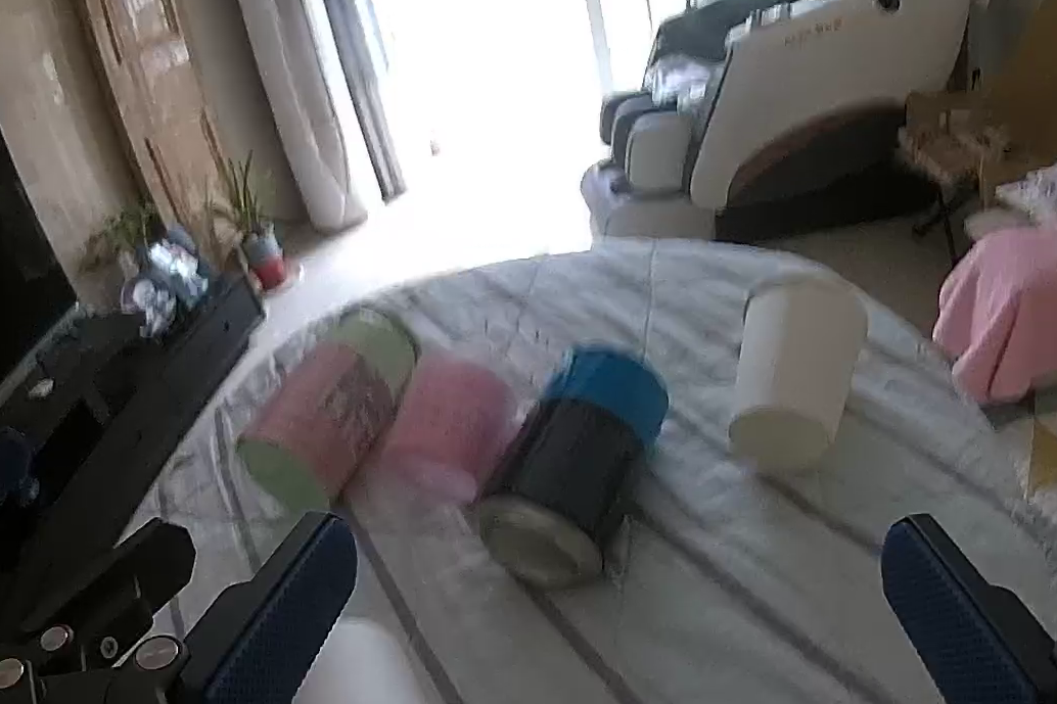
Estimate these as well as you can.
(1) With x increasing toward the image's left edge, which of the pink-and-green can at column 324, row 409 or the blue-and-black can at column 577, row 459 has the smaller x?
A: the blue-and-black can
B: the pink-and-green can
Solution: A
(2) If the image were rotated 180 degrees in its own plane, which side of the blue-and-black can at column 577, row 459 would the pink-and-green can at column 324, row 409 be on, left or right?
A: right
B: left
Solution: A
